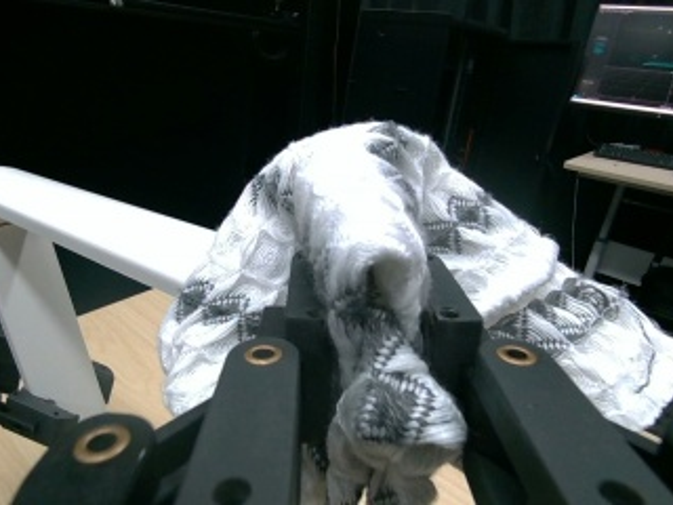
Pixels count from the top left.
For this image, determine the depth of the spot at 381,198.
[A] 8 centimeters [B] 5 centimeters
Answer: A
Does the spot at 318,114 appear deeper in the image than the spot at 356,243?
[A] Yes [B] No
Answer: A
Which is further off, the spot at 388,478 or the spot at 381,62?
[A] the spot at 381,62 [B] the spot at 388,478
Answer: A
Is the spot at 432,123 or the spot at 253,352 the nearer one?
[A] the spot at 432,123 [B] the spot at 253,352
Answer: B
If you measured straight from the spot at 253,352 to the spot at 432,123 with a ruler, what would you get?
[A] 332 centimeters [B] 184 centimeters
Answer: B
